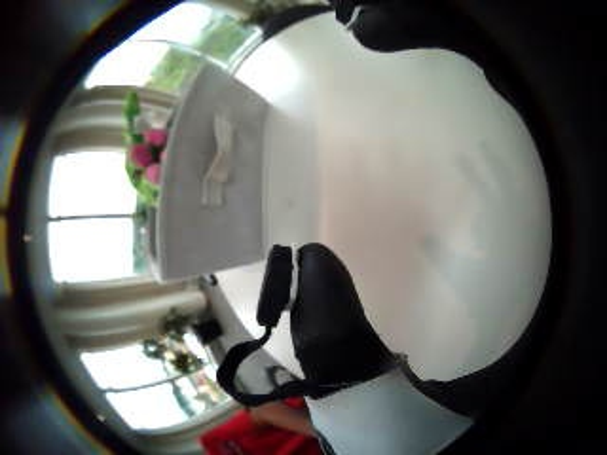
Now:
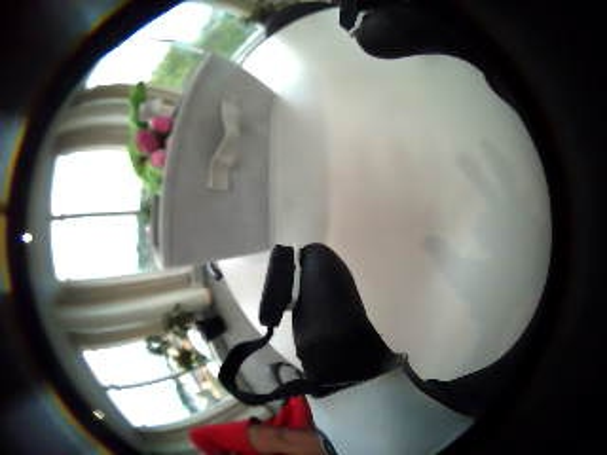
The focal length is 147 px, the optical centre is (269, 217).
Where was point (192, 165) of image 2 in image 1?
[186, 182]
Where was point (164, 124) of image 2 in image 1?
[158, 137]
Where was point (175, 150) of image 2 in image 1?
[169, 165]
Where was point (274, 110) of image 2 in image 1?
[268, 121]
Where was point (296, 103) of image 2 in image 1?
[290, 114]
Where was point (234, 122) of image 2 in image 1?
[227, 136]
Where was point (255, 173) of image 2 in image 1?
[248, 186]
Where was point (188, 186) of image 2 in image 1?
[183, 203]
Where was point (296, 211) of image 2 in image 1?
[289, 223]
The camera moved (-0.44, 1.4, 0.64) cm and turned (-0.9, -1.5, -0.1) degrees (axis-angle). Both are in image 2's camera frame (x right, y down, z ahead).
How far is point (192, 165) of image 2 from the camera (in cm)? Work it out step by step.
Match in image 1: (186, 182)
Lens distortion: too large to triangulate
Depth ≈ 13.8 cm
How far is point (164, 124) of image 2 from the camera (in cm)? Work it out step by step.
Match in image 1: (158, 137)
Lens distortion: too large to triangulate
Depth ≈ 14.8 cm
